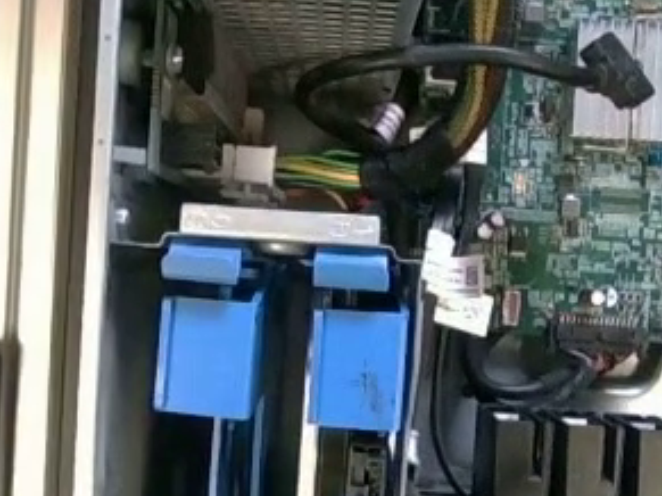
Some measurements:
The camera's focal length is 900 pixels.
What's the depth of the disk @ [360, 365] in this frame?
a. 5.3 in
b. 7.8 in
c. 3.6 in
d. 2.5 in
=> b
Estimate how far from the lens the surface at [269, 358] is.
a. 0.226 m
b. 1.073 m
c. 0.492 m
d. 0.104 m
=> a
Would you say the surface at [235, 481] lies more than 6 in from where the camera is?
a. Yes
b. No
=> a
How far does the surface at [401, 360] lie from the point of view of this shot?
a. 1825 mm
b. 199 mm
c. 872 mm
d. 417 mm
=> b
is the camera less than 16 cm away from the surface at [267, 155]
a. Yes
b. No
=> b
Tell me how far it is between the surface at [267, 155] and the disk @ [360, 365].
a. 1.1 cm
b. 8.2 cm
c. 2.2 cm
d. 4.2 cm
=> b
